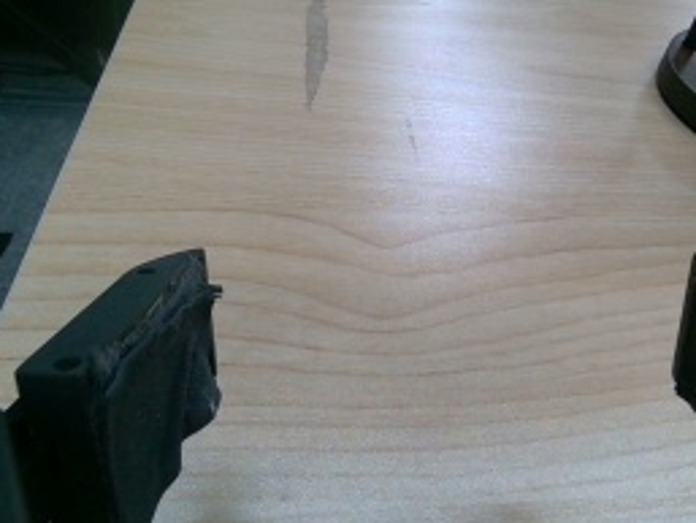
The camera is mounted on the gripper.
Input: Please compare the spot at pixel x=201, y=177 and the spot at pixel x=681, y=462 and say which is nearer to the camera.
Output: The spot at pixel x=681, y=462 sits closer.
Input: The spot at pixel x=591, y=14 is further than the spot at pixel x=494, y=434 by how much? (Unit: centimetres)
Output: About 16.0 cm.
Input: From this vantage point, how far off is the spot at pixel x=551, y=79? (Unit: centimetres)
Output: Looks like 23.9 cm.
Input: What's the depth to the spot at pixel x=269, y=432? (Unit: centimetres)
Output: Approximately 12.6 cm.
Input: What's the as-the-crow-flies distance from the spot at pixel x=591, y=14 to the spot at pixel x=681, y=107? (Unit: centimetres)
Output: They're about 8.8 cm apart.
